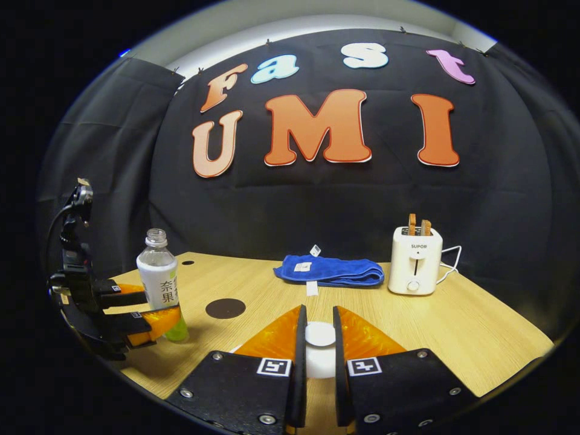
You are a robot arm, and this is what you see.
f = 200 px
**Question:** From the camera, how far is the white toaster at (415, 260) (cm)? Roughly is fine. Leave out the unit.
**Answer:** 32

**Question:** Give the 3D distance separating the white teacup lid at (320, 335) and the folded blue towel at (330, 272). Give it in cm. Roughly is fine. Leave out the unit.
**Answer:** 41

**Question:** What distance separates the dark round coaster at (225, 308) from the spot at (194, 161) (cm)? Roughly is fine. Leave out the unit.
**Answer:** 69

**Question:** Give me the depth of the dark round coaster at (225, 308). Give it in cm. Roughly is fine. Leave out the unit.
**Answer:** 37

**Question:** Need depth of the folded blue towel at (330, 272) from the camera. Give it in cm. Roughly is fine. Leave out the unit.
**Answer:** 49

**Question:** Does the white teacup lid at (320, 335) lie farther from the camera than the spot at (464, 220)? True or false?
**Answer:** False

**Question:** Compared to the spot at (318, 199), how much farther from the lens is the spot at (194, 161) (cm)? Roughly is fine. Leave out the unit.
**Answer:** 16

